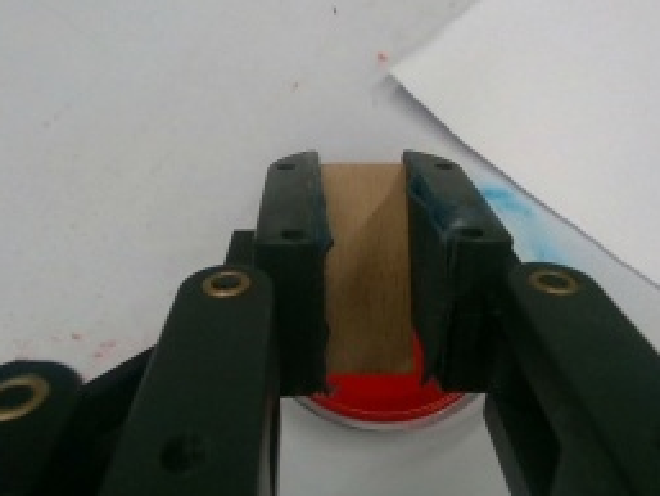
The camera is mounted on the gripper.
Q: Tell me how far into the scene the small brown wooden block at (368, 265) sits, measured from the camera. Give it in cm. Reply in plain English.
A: The z-distance from the camera to the small brown wooden block at (368, 265) is 10 centimetres.
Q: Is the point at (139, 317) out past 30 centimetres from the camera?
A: no
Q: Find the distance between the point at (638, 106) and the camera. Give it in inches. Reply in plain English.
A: The camera sees the point at (638, 106) at a depth of 8 inches.
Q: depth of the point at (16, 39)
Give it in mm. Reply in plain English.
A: Along the camera's viewing axis, the point at (16, 39) is 217 millimetres out.
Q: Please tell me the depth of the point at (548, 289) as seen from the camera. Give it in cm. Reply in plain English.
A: From the viewpoint of this photo, the point at (548, 289) is 8 centimetres away.
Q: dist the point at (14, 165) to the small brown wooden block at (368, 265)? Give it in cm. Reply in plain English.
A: The real-world distance between the point at (14, 165) and the small brown wooden block at (368, 265) is approximately 16 centimetres.
